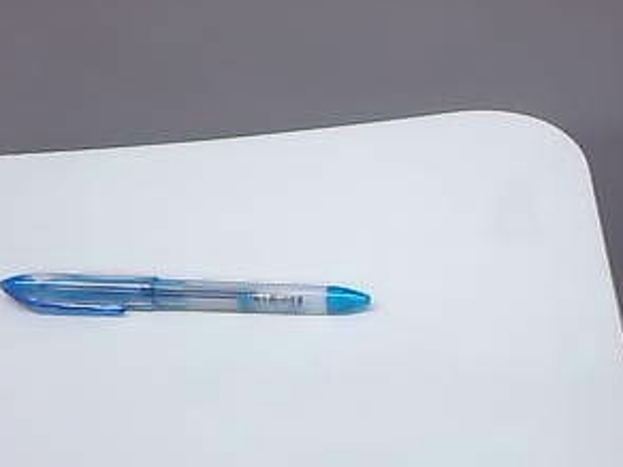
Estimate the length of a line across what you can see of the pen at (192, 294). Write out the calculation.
Physical size ≈ 15.0 cm
Opposite edges: (9, 294), (368, 294)
Size in pixels = 368 − 9 = 359 px
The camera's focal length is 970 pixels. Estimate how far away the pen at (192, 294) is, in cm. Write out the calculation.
Depth = focal length × physical size ÷ size in pixels = 970 × 15.0 ÷ 359 = 40.5 cm
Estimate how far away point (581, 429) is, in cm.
33.4
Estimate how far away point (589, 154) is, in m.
0.873
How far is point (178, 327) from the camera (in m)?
0.385
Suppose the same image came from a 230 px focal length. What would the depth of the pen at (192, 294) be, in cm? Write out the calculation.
Depth = focal length × physical size ÷ size in pixels = 230 × 15.0 ÷ 359 = 9.6 cm
